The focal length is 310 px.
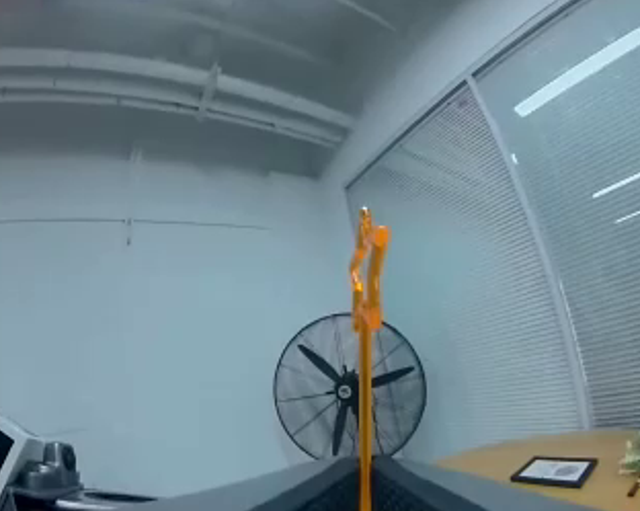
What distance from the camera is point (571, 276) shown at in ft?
3.075

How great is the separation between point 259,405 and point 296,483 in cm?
172.1

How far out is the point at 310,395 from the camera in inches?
57.37

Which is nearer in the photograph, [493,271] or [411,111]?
[493,271]

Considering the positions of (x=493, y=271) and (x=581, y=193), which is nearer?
(x=581, y=193)

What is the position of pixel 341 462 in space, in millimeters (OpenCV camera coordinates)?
(6, 73, 95)

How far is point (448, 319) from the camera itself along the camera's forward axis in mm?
1418

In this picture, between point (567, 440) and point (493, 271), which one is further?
point (493, 271)

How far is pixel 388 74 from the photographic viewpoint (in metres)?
1.857

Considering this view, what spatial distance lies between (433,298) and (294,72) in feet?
6.655

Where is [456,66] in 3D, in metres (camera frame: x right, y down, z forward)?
(0.671, -1.007, 1.427)

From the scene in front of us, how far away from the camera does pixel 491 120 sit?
1268 mm

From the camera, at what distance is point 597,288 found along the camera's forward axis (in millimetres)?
844

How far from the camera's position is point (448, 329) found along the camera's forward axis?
141.2 cm

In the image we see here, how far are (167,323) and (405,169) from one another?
1560mm

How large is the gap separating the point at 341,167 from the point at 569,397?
196.1 cm

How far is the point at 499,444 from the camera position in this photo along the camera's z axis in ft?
2.950

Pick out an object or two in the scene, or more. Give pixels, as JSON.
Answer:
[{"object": "star stick", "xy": [364, 399]}]
